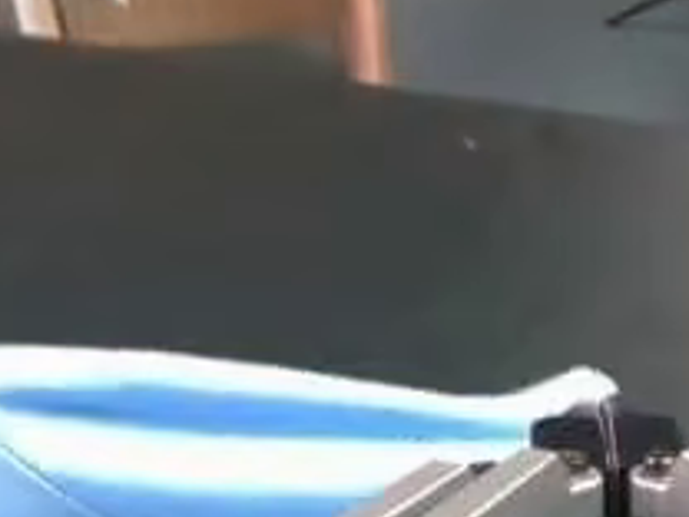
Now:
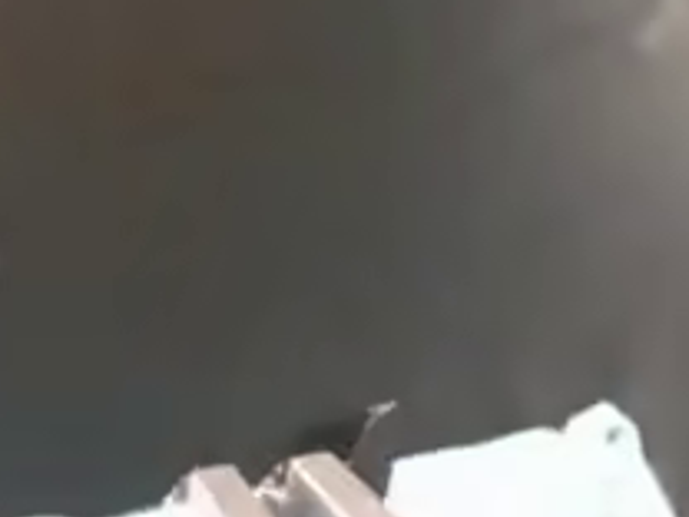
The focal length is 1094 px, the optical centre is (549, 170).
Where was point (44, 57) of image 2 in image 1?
[143, 221]
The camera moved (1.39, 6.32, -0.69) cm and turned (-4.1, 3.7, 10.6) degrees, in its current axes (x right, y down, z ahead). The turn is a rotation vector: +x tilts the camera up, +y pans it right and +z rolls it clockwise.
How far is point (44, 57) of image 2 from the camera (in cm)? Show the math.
Same point in image 1: (143, 221)
Lens distortion: small
Corrected for the turn = (143, 221) rotated by (4.1, -3.7, -10.6) degrees = (72, 226)
Shift in y = 226 - 57 = 169 px
Pixels from centre = 226 - 170 = 56 px
Depth = (focal length × move down - pixels from centre × move ahead) / shift = (1094 × 6.32 - 56 × (-0.69)) / 169 = (6914.08 - (-38.64)) / 169 = 6952.72 / 169 = 41.1 cm
